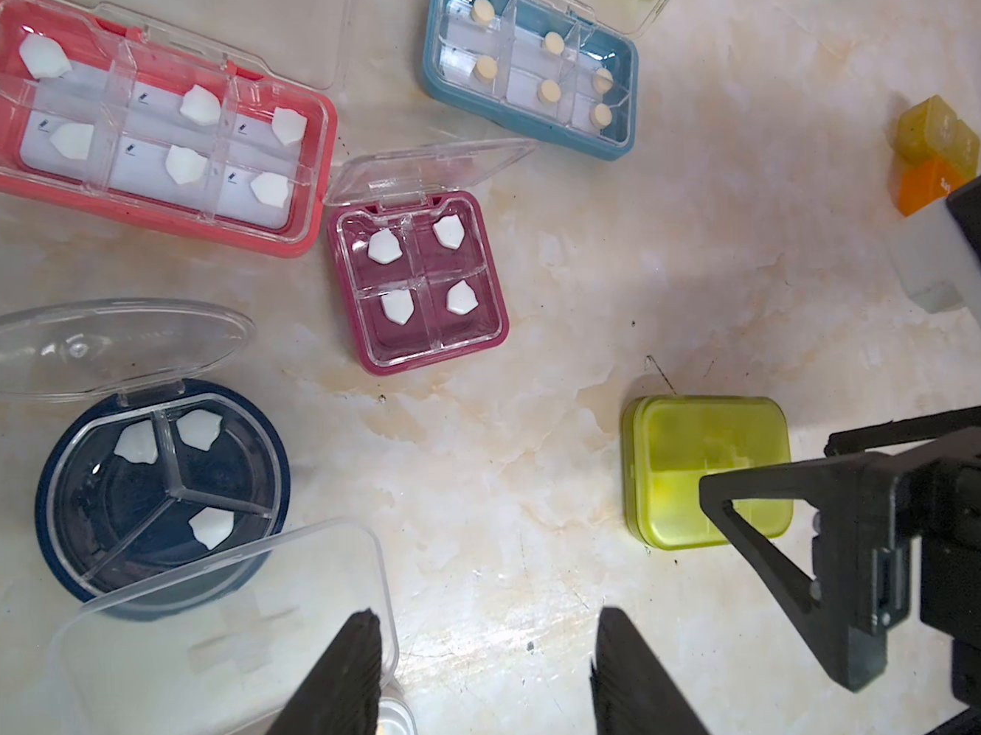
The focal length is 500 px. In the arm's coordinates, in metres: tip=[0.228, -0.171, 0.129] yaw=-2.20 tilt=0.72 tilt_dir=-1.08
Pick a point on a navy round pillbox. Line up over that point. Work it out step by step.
Navy round pillbox: pixel (163, 490)
Where the gripper would land: (376, 546)
Error right in the image: about -0.076 m
Error up in the image: about 0.024 m
Image right, in the arm's axes = (cos(yaw), sin(yaw)) = (cos(-2.20), sin(-2.20)) = (-0.589, -0.808)
Image up, in the arm's axes = (-sin(yaw), cos(yaw)) = (0.808, -0.589)
Move = error right * image right + error up * image up = -0.076 * (-0.589, -0.808) + 0.024 * (0.808, -0.589) = (0.064, 0.047) m
New position = tip + move = (0.228, -0.171) + (0.064, 0.047) = (0.292, -0.124) m
Length of the move = sqrt(0.064^2 + 0.047^2) = 0.079 m
Lined up before the move (within 0.02 m)? 0.079 >= 0.02, so no
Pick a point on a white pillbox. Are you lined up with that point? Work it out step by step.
White pillbox: pixel (218, 650)
Where the gripper would land: (376, 546)
Error right in the image: about -0.056 m
Error up in the image: about -0.031 m
Image right, in the arm's axes = (cos(yaw), sin(yaw)) = (cos(-2.20), sin(-2.20)) = (-0.589, -0.808)
Image up, in the arm's axes = (-sin(yaw), cos(yaw)) = (0.808, -0.589)
Move = error right * image right + error up * image up = -0.056 * (-0.589, -0.808) + (-0.031) * (0.808, -0.589) = (0.008, 0.064) m
New position = tip + move = (0.228, -0.171) + (0.008, 0.064) = (0.236, -0.107) m
Length of the move = sqrt(0.008^2 + 0.064^2) = 0.064 m
Lined up (within 0.02 m)? 0.064 >= 0.02, so no
